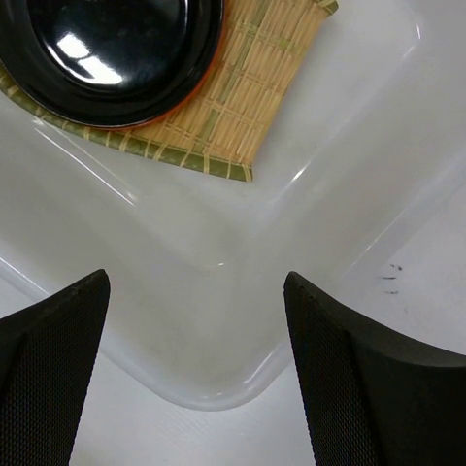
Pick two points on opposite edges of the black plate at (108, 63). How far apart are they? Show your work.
True span ≈ 13.1 cm
Edge pixels: (3, 64), (210, 64)
Apparent span = 210 - 3 = 207 px
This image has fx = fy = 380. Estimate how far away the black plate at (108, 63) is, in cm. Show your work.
Distance from the camera = focal length * true span / apparent span = 380 * 13.1 / 207 = 24.0 cm
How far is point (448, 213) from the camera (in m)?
0.298
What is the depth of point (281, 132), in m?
0.284
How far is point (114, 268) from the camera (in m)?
0.260
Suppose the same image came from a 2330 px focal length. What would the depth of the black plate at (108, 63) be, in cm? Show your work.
Distance from the camera = focal length * true span / apparent span = 2330 * 13.1 / 207 = 147.5 cm
